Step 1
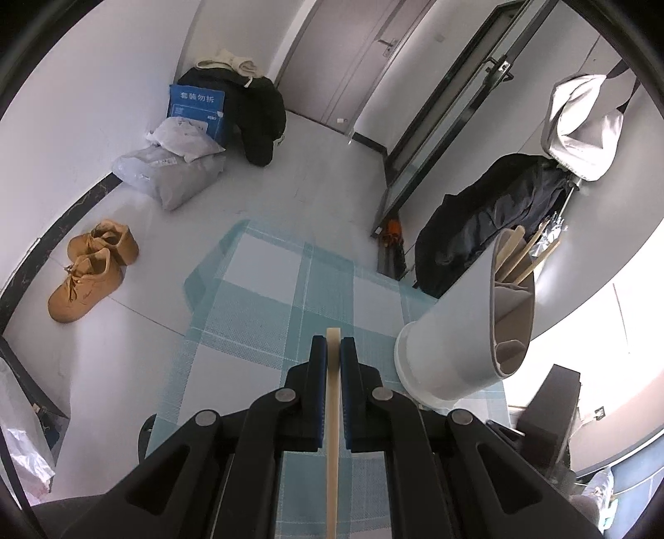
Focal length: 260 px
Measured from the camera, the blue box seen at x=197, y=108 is 79.2 centimeters away.
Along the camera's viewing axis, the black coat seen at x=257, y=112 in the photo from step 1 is 92.2 centimeters out.
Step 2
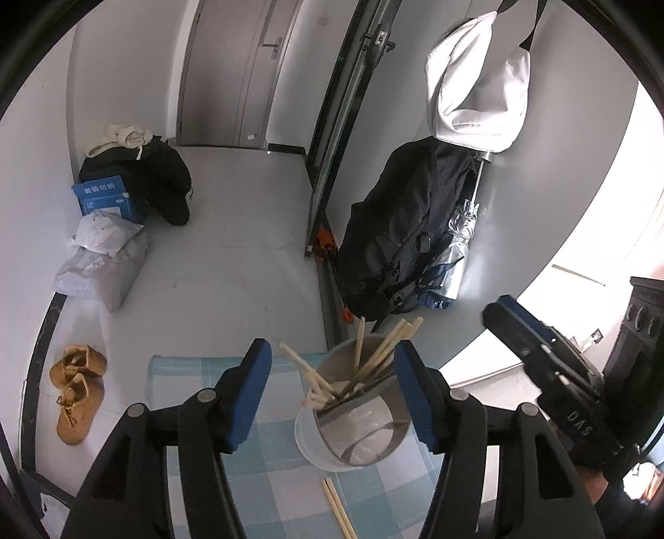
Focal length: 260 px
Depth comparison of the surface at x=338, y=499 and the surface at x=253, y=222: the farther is the surface at x=253, y=222.
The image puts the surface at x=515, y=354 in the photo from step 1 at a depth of 20.4 centimeters.
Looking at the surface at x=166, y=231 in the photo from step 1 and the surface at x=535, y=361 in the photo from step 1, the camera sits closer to the surface at x=535, y=361 in the photo from step 1.
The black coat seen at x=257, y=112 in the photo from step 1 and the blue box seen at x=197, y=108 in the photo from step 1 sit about 27.7 centimeters from each other.
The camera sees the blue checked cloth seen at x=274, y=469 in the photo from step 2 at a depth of 25.8 centimeters.
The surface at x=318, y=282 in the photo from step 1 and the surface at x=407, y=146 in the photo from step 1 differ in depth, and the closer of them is the surface at x=318, y=282 in the photo from step 1.
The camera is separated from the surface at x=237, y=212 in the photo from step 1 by 91.8 centimeters.
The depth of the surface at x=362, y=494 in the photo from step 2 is 25.6 centimeters.
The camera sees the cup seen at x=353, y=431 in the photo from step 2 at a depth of 24.2 centimeters.
